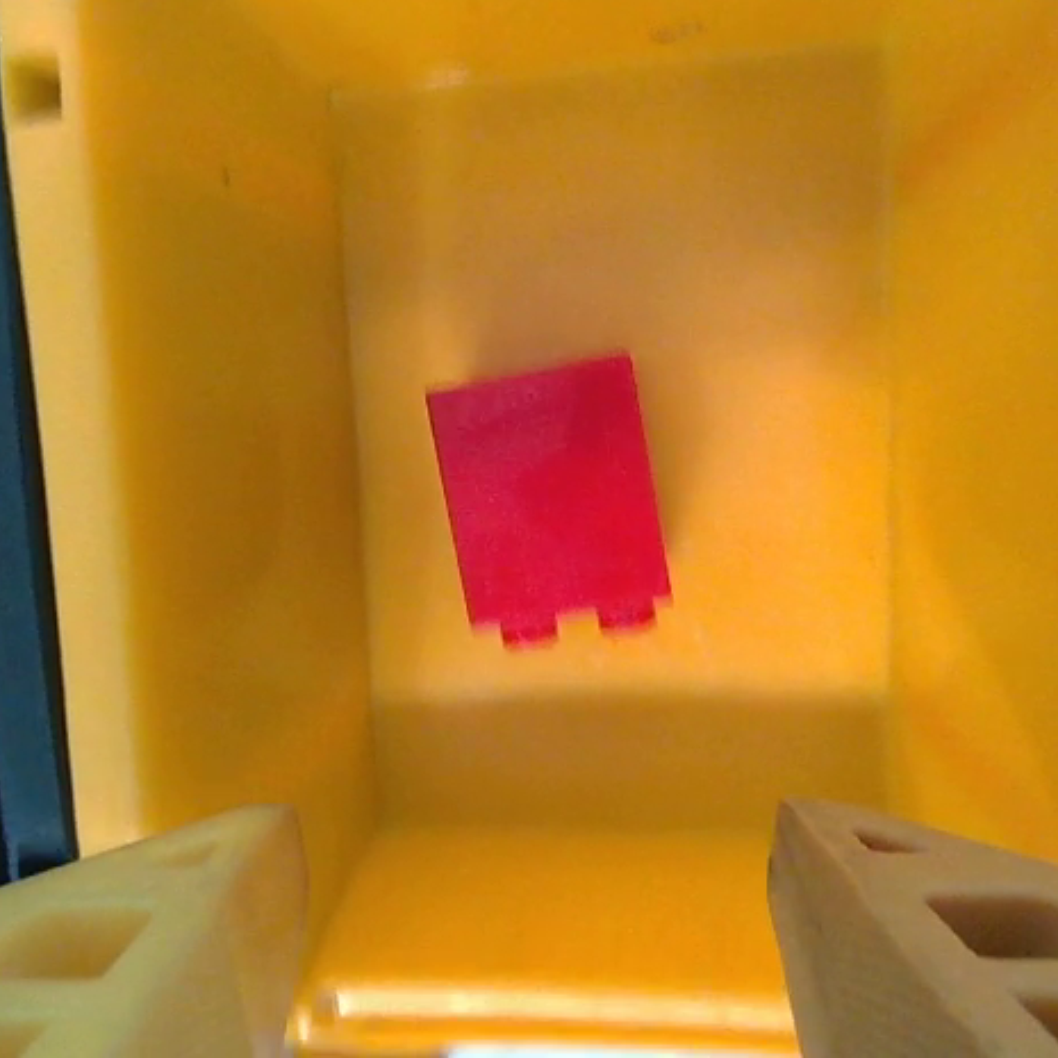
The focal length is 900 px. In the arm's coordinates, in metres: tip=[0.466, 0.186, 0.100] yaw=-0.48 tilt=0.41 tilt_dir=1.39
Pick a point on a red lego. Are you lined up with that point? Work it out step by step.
Red lego: pixel (542, 449)
Going straight down, the gripper lands at: (585, 669)
Gap right in the picture ≈ -0.004 m
Gap up in the picture ≈ 0.042 m
Picture right, in the arm's axes = (cos(yaw), sin(yaw)) = (cos(-0.48), sin(-0.48)) = (0.887, -0.462)
Picture up, in the arm's axes = (-sin(yaw), cos(yaw)) = (0.462, 0.887)
Move = gap right × picture right + gap up × picture up = -0.004 × (0.887, -0.462) + 0.042 × (0.462, 0.887) = (0.016, 0.039) m
New position = tip + move = (0.466, 0.186) + (0.016, 0.039) = (0.482, 0.225) m
Distance to move = √(0.016² + 0.039²) = 0.042 m
Lined up (within 0.02 m)? 0.042 ≥ 0.02, so no
